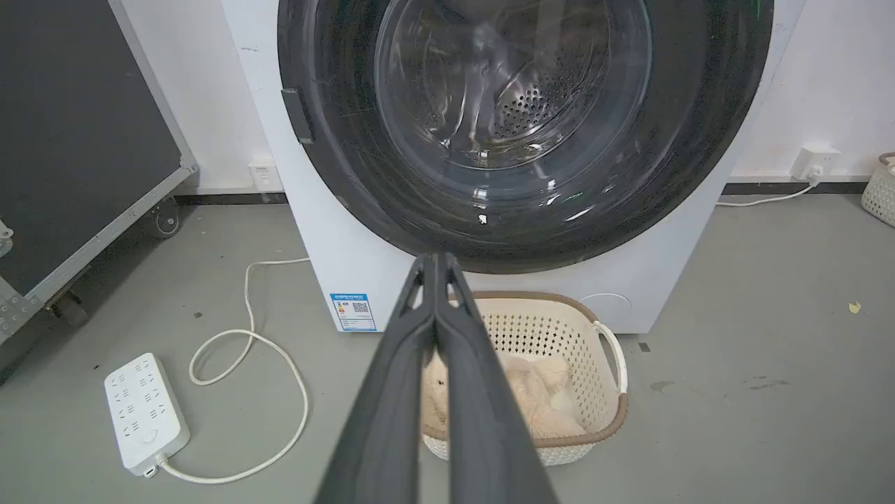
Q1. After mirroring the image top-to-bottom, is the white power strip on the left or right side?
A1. Left

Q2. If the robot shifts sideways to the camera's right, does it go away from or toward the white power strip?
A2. Away from

